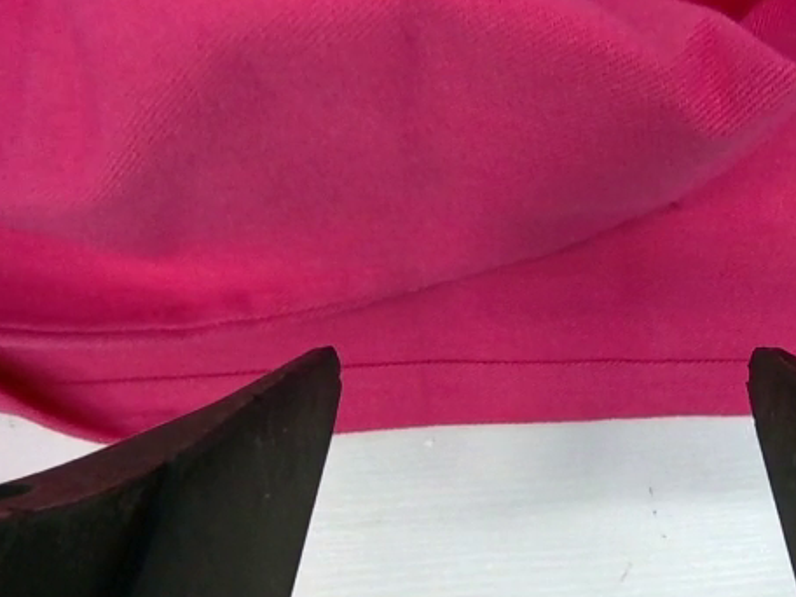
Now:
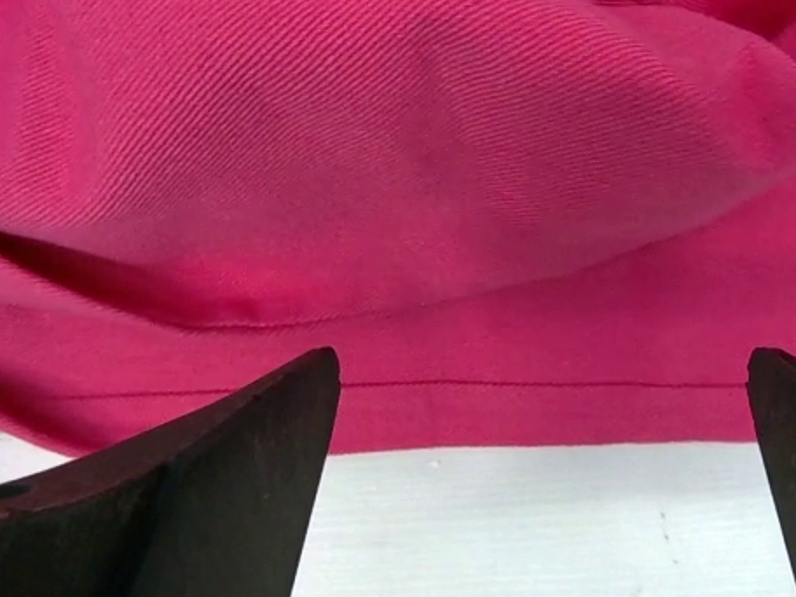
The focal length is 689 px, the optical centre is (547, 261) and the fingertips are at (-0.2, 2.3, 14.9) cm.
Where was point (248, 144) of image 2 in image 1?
[244, 122]
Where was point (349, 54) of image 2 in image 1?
[340, 32]
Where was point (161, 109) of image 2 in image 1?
[163, 88]
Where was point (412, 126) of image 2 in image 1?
[399, 103]
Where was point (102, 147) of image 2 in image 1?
[106, 127]
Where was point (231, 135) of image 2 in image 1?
[228, 113]
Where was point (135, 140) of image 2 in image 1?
[138, 119]
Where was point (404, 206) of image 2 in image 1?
[391, 188]
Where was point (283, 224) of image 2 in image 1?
[276, 209]
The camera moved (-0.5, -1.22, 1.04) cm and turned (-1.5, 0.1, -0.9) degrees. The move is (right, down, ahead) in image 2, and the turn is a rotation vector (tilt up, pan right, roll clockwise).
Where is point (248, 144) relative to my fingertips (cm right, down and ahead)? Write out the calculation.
In image 1: (244, 122)
Lens distortion: small
Corrected for the turn = (244, 122) rotated by (1.5, -0.1, 0.9) degrees = (243, 98)
Disparity in y = 98 − 144 = -46 px
Pixels from centre = 98 − 261 = -163 px
Depth = (focal length × move down − pixels from centre × move ahead) ÷ disparity = (689 × (-1.22) − (-163) × 1.04) ÷ (-46) = (-840.58 − (-169.52)) ÷ (-46) = -671.06 ÷ (-46) = 14.6 cm
Right of the camera = (x − centre x) × depth ÷ focal length = (248 − 547) × 14.6 ÷ 689 = -6.3 cm
Down from the camera = (y − centre y) × depth ÷ focal length = (144 − 261) × 14.6 ÷ 689 = -2.5 cm
From the fingertips = (right, down, depth) − fingertips = (-6.3, -2.5, 14.6) − (-0.2, 2.3, 14.9) = (-6.1, -4.8, -0.3) cm
Between the fingers? no
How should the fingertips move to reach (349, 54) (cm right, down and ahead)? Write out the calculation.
In image 1: (340, 32)
Lens distortion: small
Corrected for the turn = (340, 32) rotated by (1.5, -0.1, 0.9) degrees = (341, 8)
Disparity in y = 8 − 54 = -46 px
Pixels from centre = 8 − 261 = -253 px
Depth = (focal length × move down − pixels from centre × move ahead) ÷ disparity = (689 × (-1.22) − (-253) × 1.04) ÷ (-46) = (-840.58 − (-263.12)) ÷ (-46) = -577.46 ÷ (-46) = 12.6 cm
Right of the camera = (x − centre x) × depth ÷ focal length = (349 − 547) × 12.6 ÷ 689 = -3.6 cm
Down from the camera = (y − centre y) × depth ÷ focal length = (54 − 261) × 12.6 ÷ 689 = -3.8 cm
From the fingertips = (right, down, depth) − fingertips = (-3.6, -3.8, 12.6) − (-0.2, 2.3, 14.9) = (-3.4, -6.1, -2.3) cm
Between the fingers? no
